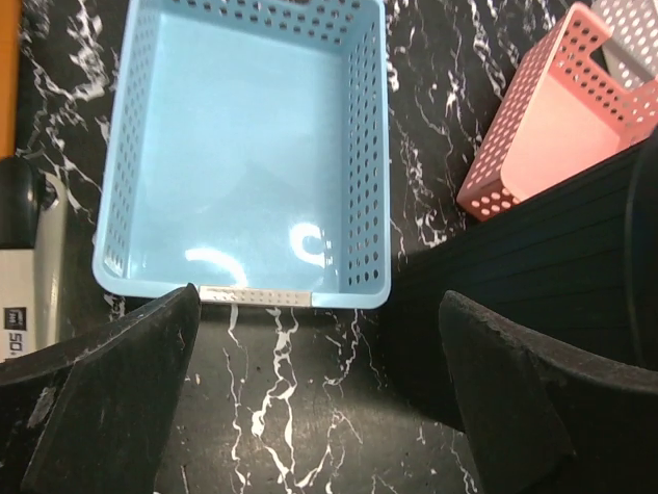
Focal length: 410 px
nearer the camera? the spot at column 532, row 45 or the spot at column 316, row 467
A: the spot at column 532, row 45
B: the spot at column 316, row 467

B

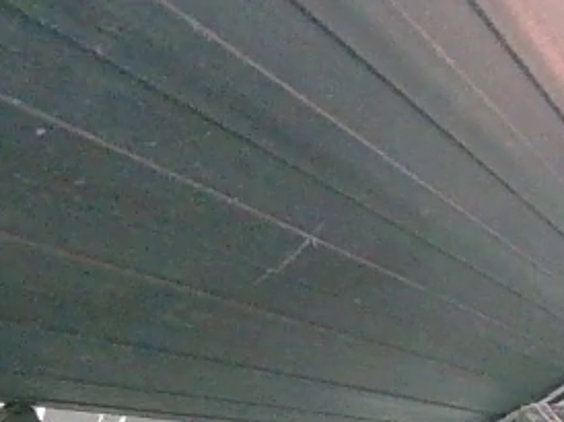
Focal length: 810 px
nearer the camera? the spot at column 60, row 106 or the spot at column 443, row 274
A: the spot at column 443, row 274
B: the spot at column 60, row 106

B

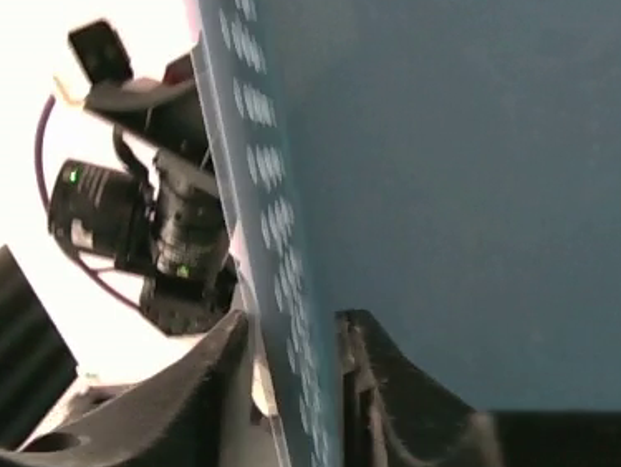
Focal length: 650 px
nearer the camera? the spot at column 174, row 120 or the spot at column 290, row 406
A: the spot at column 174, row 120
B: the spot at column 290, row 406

B

